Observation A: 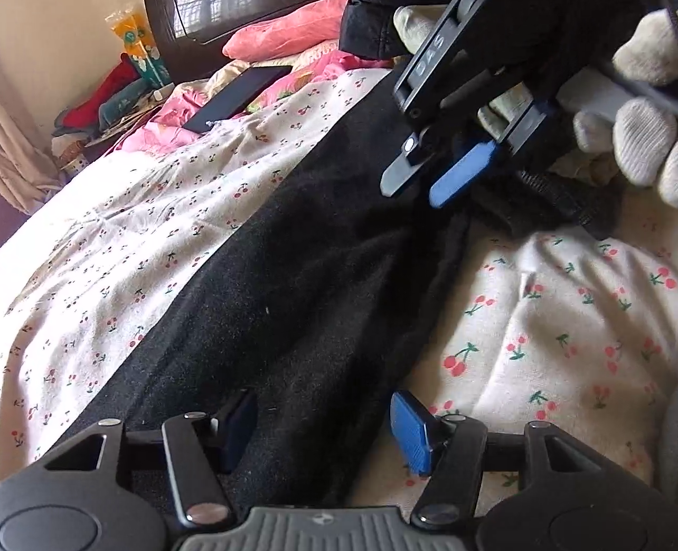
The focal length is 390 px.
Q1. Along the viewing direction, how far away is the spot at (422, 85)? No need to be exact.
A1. 15 cm.

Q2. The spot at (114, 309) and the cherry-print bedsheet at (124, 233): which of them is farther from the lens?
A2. The cherry-print bedsheet at (124, 233).

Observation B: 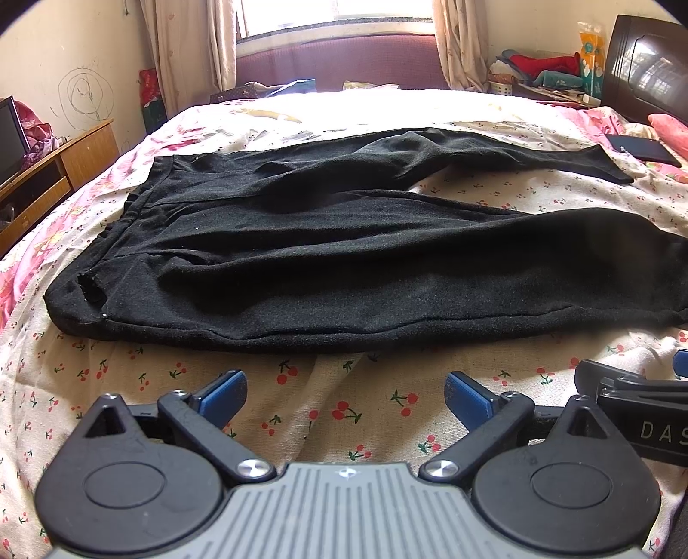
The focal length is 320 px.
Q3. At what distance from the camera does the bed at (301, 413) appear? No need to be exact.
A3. 15 cm.

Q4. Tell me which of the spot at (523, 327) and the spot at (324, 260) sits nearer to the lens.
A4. The spot at (523, 327).

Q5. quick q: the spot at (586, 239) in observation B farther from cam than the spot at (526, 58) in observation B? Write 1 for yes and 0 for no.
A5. 0

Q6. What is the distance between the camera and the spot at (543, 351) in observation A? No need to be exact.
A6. 16 cm.

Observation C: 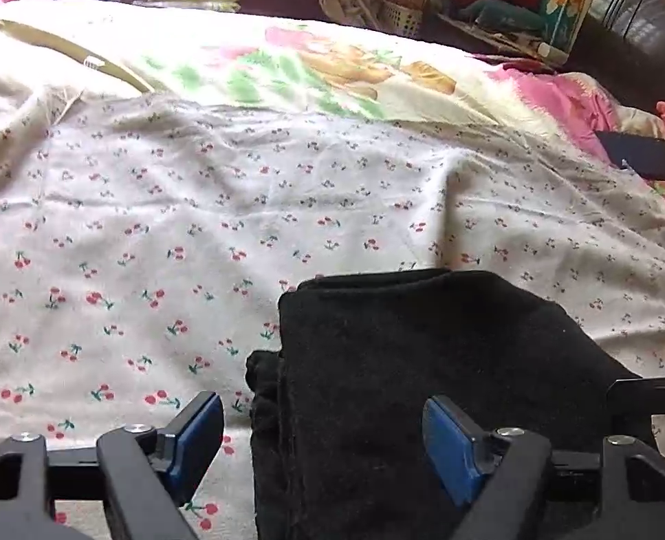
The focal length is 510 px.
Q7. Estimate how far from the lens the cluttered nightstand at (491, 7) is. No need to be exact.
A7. 157 cm.

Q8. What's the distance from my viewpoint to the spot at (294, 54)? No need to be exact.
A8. 79 cm.

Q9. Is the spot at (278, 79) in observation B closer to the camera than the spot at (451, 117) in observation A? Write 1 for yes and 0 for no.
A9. 0

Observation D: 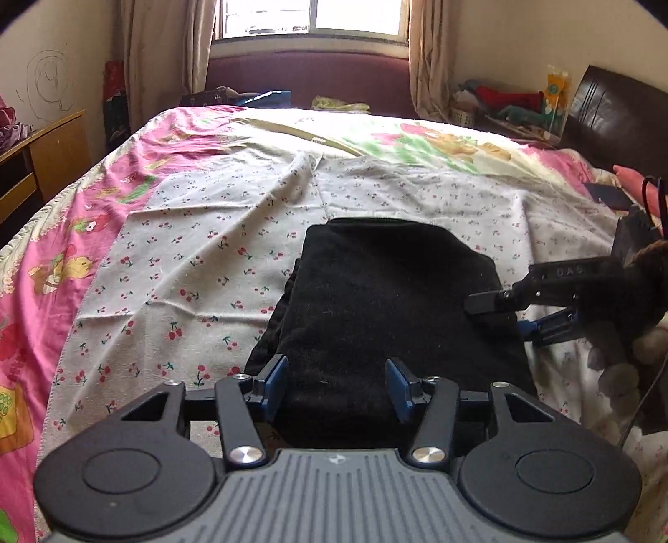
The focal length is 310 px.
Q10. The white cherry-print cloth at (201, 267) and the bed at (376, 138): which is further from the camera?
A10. The bed.

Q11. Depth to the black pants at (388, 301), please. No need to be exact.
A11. 22 cm.

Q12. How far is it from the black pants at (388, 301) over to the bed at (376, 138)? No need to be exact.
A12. 67 cm.

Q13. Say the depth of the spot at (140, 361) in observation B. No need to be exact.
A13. 18 cm.

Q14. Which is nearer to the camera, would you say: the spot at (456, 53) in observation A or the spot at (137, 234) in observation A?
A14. The spot at (456, 53) in observation A.

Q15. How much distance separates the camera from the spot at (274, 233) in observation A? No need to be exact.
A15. 23 cm.

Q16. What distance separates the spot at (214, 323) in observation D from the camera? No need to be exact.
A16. 25 cm.

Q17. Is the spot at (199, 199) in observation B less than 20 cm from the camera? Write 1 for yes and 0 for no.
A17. 0

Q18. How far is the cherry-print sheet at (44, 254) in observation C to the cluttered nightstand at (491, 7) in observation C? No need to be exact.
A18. 173 cm.

